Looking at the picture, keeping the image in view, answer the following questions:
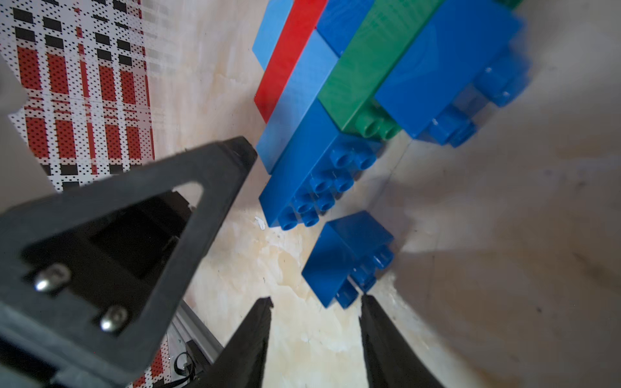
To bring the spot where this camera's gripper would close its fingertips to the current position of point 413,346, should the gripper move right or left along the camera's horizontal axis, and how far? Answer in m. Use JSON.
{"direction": "right", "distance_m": 0.046}

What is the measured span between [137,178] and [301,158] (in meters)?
0.062

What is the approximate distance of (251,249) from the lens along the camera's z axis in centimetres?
20.1

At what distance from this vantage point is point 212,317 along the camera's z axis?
0.292 m

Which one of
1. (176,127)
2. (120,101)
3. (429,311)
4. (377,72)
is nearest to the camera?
(377,72)

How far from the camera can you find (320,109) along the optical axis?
0.091 m

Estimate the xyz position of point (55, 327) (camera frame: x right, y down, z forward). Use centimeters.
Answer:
(-8.1, 4.0, 6.8)

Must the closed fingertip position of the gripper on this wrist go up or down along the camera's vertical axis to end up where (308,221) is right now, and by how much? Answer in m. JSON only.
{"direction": "up", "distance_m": 0.035}

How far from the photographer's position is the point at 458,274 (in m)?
0.086

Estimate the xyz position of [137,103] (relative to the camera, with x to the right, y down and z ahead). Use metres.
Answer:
(-0.409, -0.190, 0.506)

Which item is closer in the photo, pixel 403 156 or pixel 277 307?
pixel 403 156

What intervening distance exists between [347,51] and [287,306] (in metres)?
0.161

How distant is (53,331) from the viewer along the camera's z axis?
6.8 centimetres

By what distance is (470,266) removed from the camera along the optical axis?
0.272 ft

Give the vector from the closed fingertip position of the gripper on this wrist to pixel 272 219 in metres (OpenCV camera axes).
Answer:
(-0.022, -0.037, 0.021)

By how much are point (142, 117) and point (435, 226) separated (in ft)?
2.105

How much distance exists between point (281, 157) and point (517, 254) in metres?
0.100

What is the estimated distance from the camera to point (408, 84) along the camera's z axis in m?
0.067

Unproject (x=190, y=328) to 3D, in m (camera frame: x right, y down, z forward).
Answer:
(-0.199, 0.208, 0.353)

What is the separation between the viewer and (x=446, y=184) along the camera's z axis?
8.6 cm

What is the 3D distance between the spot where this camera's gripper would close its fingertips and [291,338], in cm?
9.1

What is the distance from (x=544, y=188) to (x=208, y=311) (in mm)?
353

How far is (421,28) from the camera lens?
0.205 feet

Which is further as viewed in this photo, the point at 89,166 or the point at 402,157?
the point at 89,166

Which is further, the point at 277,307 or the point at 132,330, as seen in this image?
the point at 277,307

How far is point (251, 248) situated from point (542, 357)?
0.606 ft

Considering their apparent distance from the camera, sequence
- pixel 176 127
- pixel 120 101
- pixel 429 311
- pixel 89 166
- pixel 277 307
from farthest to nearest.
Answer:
pixel 120 101 > pixel 89 166 > pixel 176 127 > pixel 277 307 > pixel 429 311
